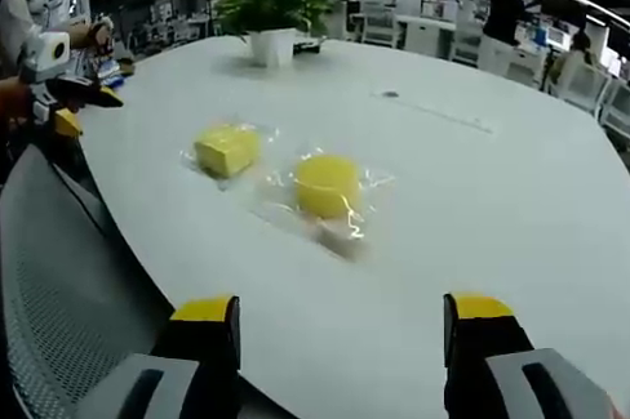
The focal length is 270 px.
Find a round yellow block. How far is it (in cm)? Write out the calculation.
Pixel: (325, 177)
Edge pixels: (296, 186), (358, 186)
Size in pixels = 358 - 296 = 62 px
Actual size ≈ 6.9 cm
Distance = focal length * actual size / size in pixels = 270 * 6.9 / 62 = 30.0 cm
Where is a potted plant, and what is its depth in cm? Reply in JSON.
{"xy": [270, 8], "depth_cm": 66.6}
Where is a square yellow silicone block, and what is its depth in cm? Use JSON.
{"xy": [227, 150], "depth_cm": 34.5}
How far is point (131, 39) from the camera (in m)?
3.812
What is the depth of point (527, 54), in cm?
219.1
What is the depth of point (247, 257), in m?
0.262
